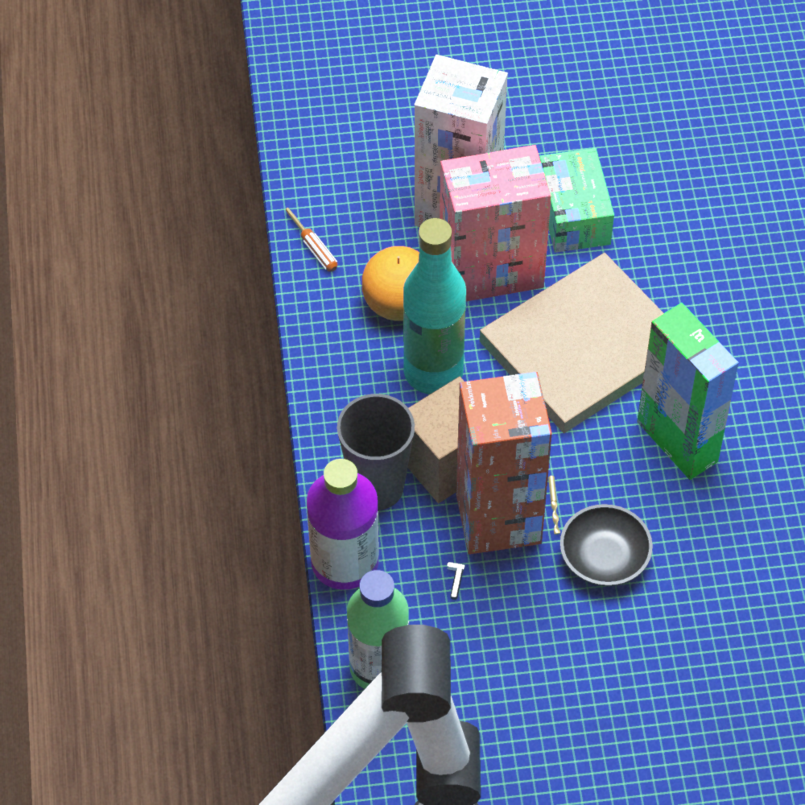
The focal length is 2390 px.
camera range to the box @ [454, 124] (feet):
7.6
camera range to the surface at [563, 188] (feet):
8.0
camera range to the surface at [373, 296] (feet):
7.8
